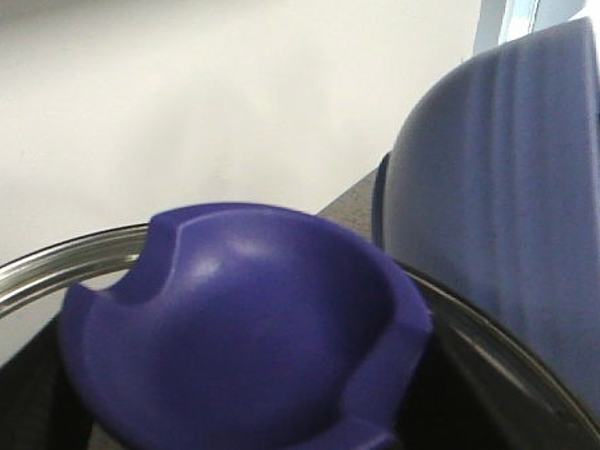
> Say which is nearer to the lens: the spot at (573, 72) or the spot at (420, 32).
the spot at (573, 72)
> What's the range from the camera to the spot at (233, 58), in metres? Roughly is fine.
0.44 meters
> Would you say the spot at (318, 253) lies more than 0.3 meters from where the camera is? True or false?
false
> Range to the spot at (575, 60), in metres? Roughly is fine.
0.21 meters
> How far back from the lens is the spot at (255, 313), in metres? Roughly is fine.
0.12 meters
